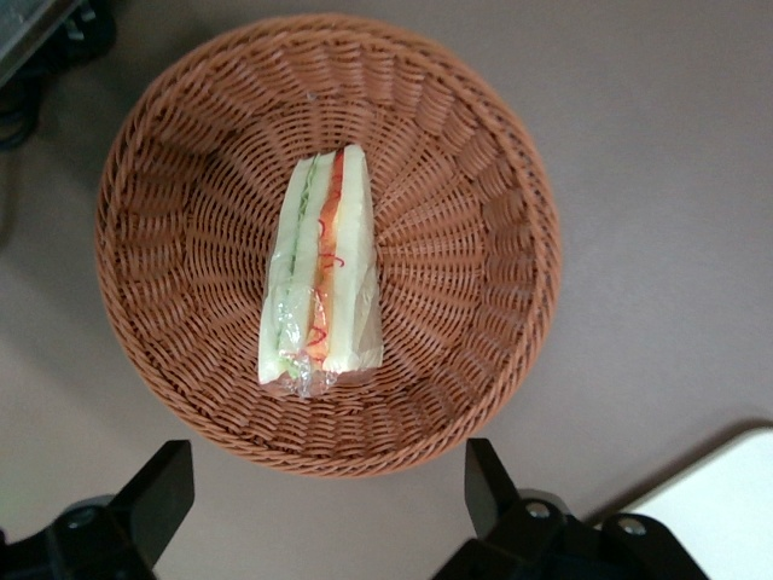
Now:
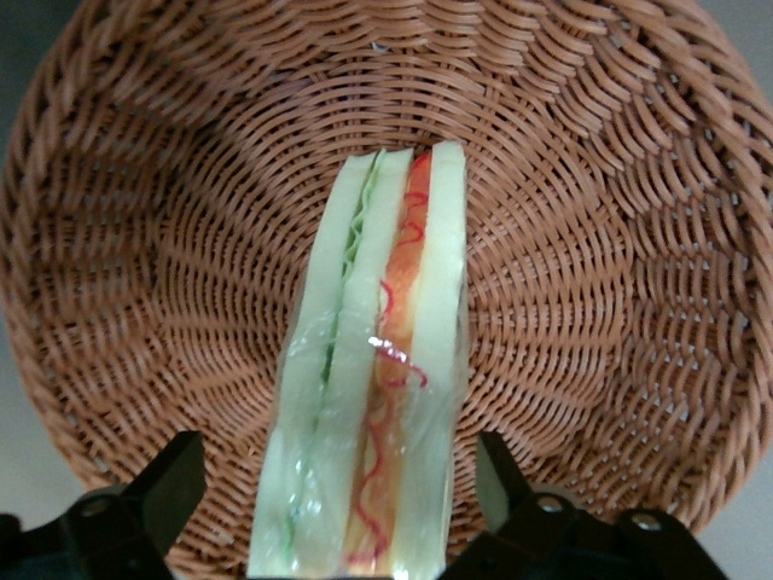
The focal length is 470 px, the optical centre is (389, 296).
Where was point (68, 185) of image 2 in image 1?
[135, 193]
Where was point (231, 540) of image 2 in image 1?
[248, 422]
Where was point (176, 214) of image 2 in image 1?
[197, 209]
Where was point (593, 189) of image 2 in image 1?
[447, 165]
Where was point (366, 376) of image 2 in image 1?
[313, 265]
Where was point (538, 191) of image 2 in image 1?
[414, 169]
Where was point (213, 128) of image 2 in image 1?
[217, 153]
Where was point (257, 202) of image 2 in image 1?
[247, 195]
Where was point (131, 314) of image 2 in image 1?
[171, 277]
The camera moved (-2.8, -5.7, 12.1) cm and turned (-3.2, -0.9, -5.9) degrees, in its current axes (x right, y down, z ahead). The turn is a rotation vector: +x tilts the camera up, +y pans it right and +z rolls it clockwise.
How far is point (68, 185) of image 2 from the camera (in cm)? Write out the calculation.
Match in image 1: (135, 193)
Lens distortion: small
Corrected for the turn = (135, 193) rotated by (3.2, 0.9, 5.9) degrees = (154, 141)
Disparity in x = 154 - 68 = 86 px
Pixels from centre = 154 - 389 = -235 px
Depth = (focal length * move right - pixels from centre * move ahead) / disparity = (470 * (-2.8) - (-235) * 12.1) / 86 = (-1316 - (-2843.5)) / 86 = 1527.5 / 86 = 17.8 cm
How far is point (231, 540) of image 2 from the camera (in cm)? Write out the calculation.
Match in image 1: (248, 422)
Lens distortion: small
Corrected for the turn = (248, 422) rotated by (3.2, 0.9, 5.9) degrees = (247, 379)
Disparity in y = 379 - 540 = -161 px
Pixels from centre = 379 - 296 = 83 px
Depth = (focal length * move down - pixels from centre * move ahead) / disparity = (470 * (-5.7) - 83 * 12.1) / (-161) = (-2679 - 1004.3) / (-161) = -3683.3 / (-161) = 22.9 cm
